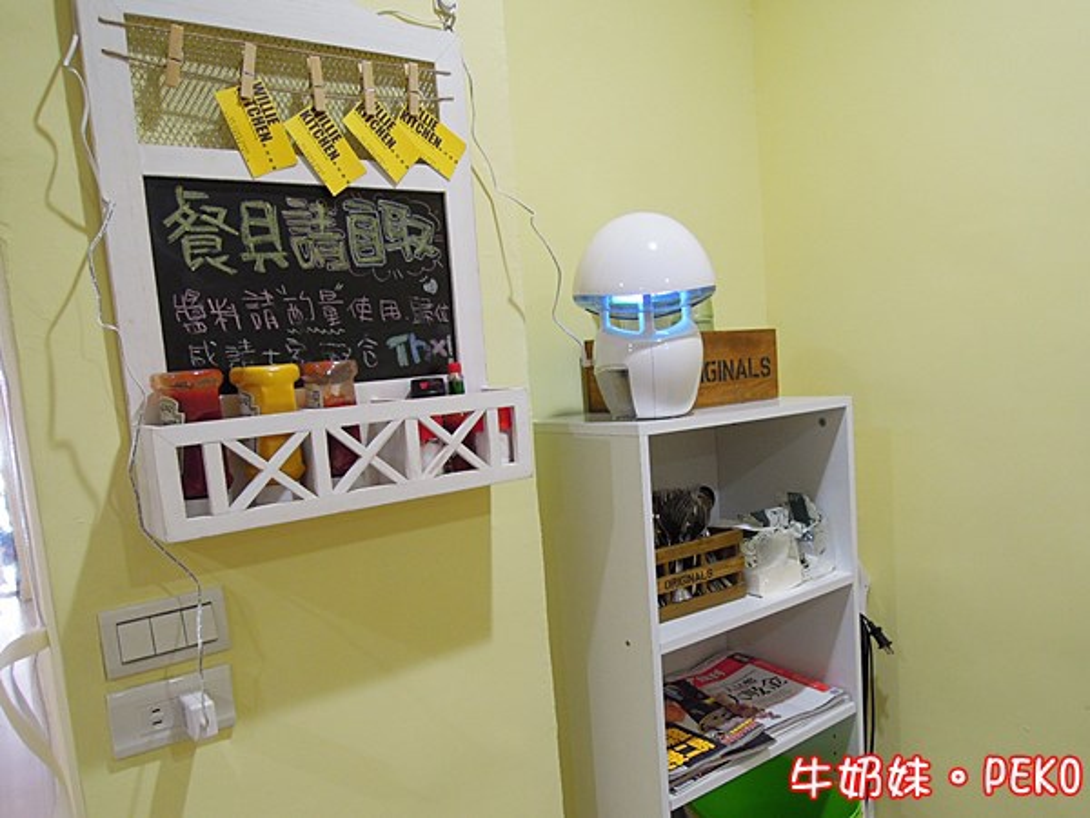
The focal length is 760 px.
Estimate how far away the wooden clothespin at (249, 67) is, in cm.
80.5
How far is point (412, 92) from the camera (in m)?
0.896
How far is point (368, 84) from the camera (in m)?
0.867
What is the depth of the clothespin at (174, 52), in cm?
76.7
